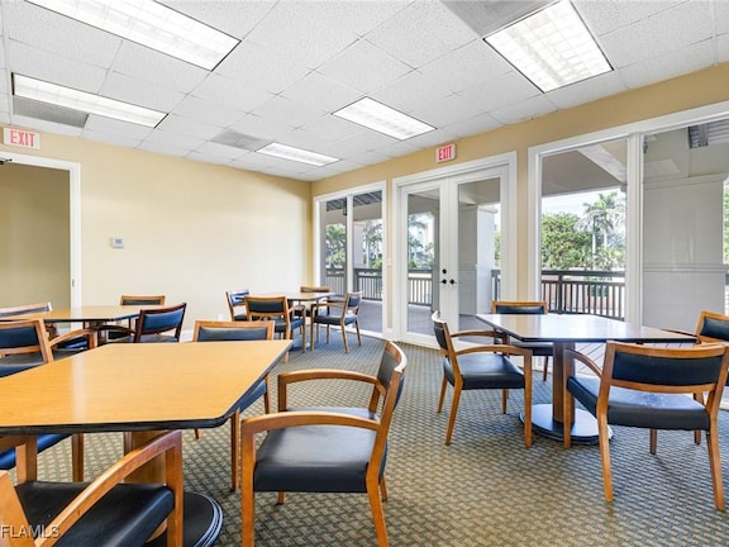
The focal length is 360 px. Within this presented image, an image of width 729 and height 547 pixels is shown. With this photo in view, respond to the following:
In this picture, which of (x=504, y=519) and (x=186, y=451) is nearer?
(x=504, y=519)

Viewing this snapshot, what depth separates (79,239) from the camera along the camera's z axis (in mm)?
4608

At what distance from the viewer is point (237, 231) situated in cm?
600

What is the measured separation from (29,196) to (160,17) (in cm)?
477

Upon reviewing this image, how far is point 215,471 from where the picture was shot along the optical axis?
206 cm

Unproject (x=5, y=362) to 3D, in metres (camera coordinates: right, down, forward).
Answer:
(-2.42, 0.60, 2.53)

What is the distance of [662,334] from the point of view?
216 centimetres

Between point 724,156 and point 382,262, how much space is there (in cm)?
399

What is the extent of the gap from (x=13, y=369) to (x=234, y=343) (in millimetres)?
1632

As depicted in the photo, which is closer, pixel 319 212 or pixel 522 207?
pixel 522 207

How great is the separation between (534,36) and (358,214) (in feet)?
13.3

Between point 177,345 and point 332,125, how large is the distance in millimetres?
3095

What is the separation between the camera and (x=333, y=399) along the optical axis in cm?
310

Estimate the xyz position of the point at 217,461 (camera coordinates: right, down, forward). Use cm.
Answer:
(-87, 111, 217)

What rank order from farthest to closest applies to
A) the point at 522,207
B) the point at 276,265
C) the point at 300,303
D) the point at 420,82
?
the point at 276,265, the point at 300,303, the point at 522,207, the point at 420,82

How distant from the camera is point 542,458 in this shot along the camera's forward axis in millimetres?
2143

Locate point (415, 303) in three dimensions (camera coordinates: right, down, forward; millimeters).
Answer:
(764, 439, 5369)

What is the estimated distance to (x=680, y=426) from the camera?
1685mm

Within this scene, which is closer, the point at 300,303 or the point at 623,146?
the point at 623,146

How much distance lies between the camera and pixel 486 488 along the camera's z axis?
1.87 meters

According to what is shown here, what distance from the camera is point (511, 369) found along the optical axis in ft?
7.97

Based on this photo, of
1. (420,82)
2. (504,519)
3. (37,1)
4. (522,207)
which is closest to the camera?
(504,519)

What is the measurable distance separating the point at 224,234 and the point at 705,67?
5.89 metres
